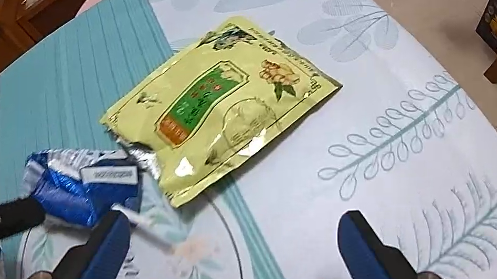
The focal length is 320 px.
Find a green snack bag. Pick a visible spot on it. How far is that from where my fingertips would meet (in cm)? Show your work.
Where the fingertips would meet: pixel (236, 215), depth ≈ 12.9 cm
Green snack bag: pixel (233, 89), depth ≈ 21.9 cm
Ahead = object depth − fingertip depth = 21.9 − 12.9 = 9.0 cm
Right of the fingertips ≈ -0.1 cm
Down from the fingertips ≈ -6.2 cm
Distance = √(ahead² + right² + down²) = √(9.0² + (-0.1)² + (-6.2)²) = 10.9 cm
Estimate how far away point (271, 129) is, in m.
0.21
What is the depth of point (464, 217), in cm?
16.0
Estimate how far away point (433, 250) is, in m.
0.16
